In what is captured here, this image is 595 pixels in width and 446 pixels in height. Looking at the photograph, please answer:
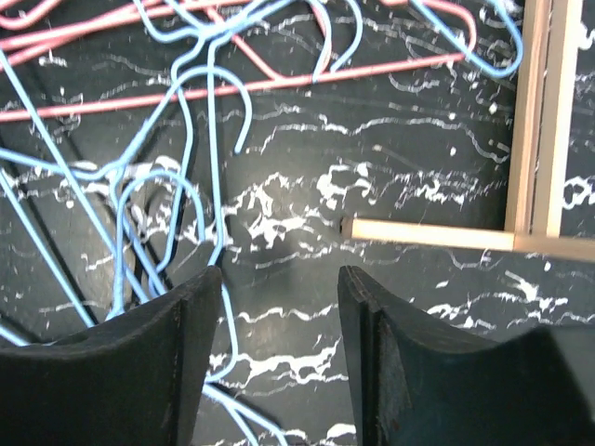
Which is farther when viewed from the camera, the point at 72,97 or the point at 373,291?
the point at 72,97

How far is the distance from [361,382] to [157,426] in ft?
0.18

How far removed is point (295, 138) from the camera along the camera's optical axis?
0.26m

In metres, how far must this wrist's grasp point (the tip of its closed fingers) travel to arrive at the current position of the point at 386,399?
0.08

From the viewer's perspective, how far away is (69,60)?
0.757 feet

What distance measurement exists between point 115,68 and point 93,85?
18 millimetres

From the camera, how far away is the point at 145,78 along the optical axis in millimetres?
239

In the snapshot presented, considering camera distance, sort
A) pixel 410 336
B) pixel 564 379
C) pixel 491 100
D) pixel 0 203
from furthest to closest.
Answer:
pixel 491 100 > pixel 0 203 > pixel 410 336 > pixel 564 379

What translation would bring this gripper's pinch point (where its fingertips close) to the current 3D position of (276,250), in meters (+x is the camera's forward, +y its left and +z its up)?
(0.109, 0.007, 0.000)

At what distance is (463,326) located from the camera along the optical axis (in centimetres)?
28.7

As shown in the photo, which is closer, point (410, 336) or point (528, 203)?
point (410, 336)

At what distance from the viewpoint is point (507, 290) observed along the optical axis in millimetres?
292

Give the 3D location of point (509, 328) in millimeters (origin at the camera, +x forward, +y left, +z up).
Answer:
(294, -171, -83)

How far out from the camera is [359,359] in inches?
4.17

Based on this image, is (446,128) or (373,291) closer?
(373,291)

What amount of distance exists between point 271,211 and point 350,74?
112 mm

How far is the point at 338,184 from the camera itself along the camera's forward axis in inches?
10.41

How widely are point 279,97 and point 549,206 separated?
19.9 centimetres

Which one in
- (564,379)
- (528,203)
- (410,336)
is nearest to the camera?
(564,379)

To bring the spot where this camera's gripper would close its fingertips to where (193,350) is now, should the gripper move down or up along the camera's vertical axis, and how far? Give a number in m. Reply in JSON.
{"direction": "down", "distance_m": 0.019}

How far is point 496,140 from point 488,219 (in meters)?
0.06

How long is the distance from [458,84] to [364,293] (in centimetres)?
23.8

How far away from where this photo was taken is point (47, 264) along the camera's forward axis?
0.23 m

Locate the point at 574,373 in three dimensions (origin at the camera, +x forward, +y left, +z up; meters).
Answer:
(0.033, -0.025, -0.013)

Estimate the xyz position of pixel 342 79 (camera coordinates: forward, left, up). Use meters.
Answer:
(0.262, -0.032, 0.106)

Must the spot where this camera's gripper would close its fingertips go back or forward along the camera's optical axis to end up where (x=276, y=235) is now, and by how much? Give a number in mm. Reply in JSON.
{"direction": "forward", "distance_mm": 109}

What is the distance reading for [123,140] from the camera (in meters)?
0.24
